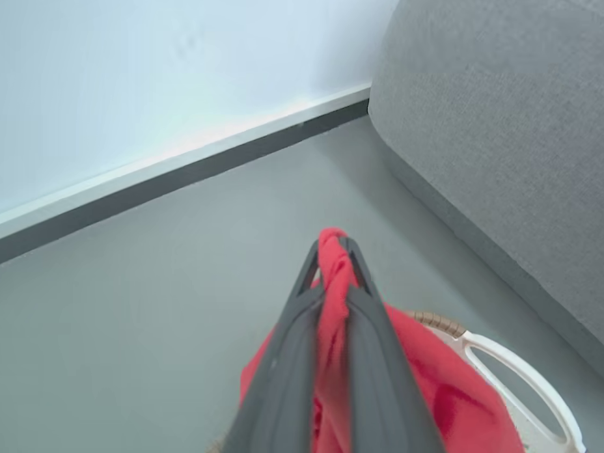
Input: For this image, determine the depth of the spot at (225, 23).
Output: 386 mm.
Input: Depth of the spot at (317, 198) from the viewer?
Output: 521 mm.
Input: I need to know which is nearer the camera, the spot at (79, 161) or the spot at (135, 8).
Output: The spot at (135, 8).
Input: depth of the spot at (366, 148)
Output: 578 mm.
